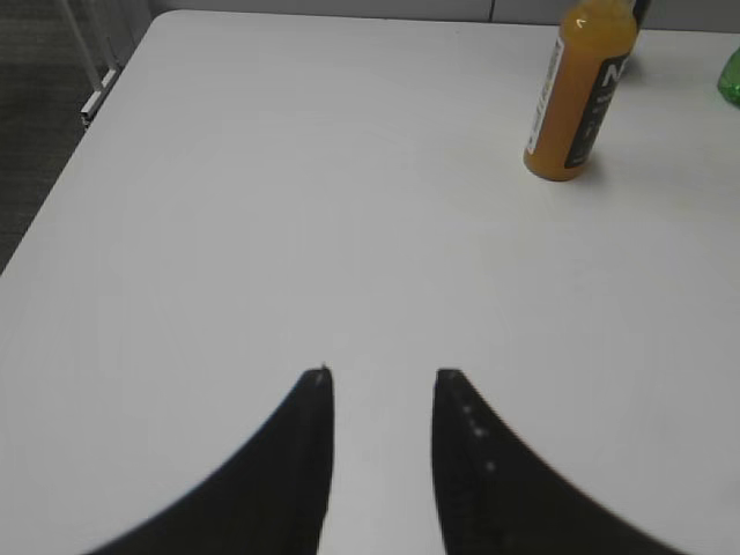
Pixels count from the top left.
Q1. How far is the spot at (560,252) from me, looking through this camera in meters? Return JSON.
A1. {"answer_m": 0.450}

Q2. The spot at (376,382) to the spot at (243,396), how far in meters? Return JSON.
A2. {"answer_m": 0.089}

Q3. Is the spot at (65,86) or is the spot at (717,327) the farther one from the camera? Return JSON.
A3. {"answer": "spot at (65,86)"}

